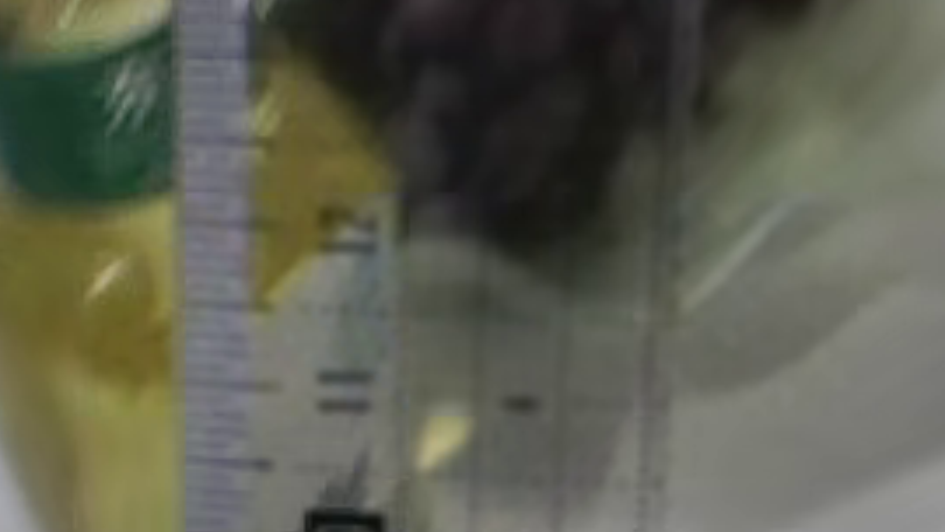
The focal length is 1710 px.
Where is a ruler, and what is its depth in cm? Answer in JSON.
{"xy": [428, 421], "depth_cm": 10.5}
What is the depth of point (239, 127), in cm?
10.3
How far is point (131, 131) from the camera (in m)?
0.22
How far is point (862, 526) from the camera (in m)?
0.36
